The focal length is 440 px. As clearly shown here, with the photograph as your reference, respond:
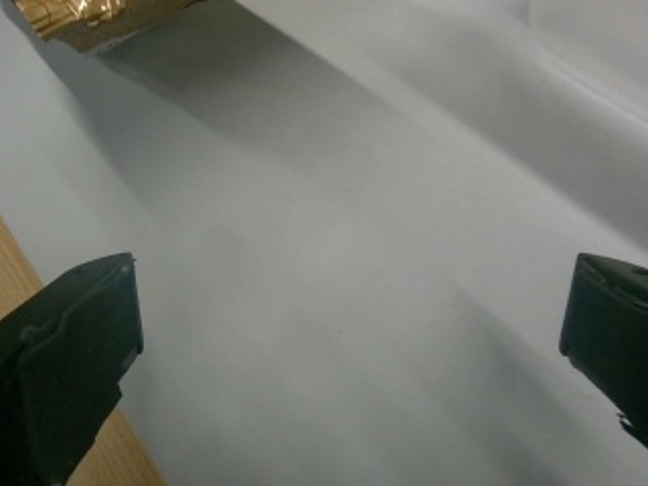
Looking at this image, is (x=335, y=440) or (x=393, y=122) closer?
(x=335, y=440)

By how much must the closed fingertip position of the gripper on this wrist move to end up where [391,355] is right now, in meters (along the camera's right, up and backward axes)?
(0.013, -0.024, -0.007)

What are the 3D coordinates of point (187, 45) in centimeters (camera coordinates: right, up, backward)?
(-5.6, 8.0, -17.6)

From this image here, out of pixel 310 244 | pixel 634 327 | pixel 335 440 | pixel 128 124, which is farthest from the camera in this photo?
pixel 128 124

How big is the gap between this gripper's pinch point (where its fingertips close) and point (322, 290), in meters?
0.019

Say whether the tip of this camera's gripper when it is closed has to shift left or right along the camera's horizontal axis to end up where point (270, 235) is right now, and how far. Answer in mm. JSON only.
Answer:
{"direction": "left", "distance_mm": 22}

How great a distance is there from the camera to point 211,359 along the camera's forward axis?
123 mm

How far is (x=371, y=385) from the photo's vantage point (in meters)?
0.117

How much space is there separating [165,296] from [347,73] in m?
0.103

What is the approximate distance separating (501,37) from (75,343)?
173 millimetres

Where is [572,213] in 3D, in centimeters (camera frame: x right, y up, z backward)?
(7.4, 0.9, -13.4)

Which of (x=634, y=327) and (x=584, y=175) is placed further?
(x=584, y=175)

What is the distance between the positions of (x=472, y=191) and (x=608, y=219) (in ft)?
0.129

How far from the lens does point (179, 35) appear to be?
0.588 feet

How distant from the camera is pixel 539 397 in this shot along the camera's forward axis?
0.113 metres

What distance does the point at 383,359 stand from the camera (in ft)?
0.392

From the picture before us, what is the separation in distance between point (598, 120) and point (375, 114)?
0.073 m

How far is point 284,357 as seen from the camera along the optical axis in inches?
4.78

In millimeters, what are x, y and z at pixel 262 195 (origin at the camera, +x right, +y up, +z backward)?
(-20, 16, -144)

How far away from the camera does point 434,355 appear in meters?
0.119

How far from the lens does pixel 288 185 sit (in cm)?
14.5

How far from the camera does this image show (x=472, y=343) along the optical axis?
0.392 ft

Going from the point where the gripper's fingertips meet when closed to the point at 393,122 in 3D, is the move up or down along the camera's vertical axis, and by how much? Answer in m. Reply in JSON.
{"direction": "up", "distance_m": 0.048}

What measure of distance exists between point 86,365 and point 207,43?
14.7cm

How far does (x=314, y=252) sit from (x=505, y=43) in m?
0.109

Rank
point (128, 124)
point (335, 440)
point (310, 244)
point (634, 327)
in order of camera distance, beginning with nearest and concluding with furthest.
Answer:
point (634, 327) < point (335, 440) < point (310, 244) < point (128, 124)

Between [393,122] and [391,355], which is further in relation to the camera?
[393,122]
